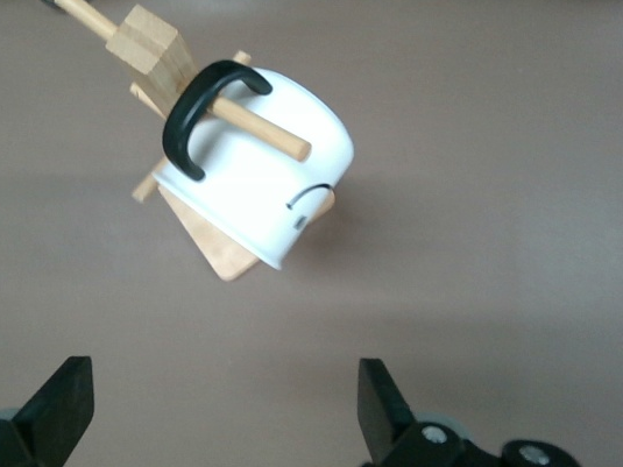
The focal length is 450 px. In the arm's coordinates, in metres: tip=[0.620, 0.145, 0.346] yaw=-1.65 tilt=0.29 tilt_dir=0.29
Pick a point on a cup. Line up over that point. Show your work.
Cup: at (268, 184)
Where the gripper would land: (280, 322)
Offset right in the picture: about 0.013 m (measured parallel to the ground, though from here the point appears left of the landing spot)
Offset up in the picture: about 0.088 m
Picture right, in the arm's axes = (cos(yaw), sin(yaw)) = (cos(-1.65), sin(-1.65)) = (-0.079, -0.997)
Picture up, in the arm's axes = (-sin(yaw), cos(yaw)) = (0.997, -0.079)
Move = offset right * picture right + offset up * picture up = 0.013 * (-0.079, -0.997) + 0.088 * (0.997, -0.079) = (0.087, -0.020) m
New position = tip + move = (0.620, 0.145) + (0.087, -0.020) = (0.707, 0.125) m
Length of the move = sqrt(0.087^2 + (-0.020)^2) = 0.089 m
Already lined up (within 0.02 m)? 0.089 >= 0.02, so no
